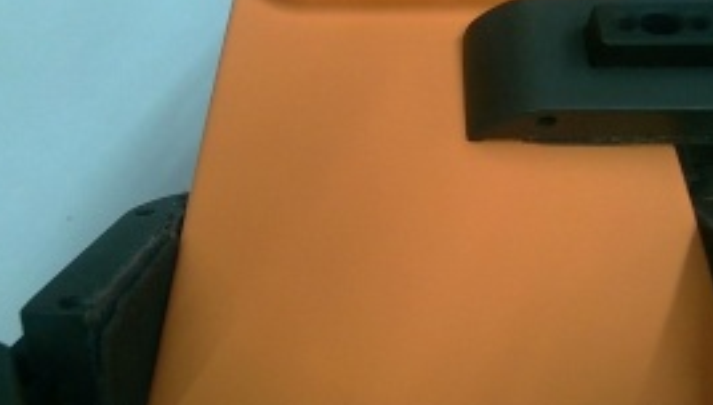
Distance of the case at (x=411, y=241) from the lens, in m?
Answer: 0.085 m.
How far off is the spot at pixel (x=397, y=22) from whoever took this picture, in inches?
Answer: 4.1 in.
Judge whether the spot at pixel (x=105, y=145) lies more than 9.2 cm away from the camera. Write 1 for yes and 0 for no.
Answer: 1
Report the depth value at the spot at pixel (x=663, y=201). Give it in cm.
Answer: 8.3 cm.
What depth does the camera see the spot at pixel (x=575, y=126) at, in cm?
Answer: 7.9 cm.
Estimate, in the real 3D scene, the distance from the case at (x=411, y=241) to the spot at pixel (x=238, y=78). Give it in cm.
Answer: 4.1 cm.
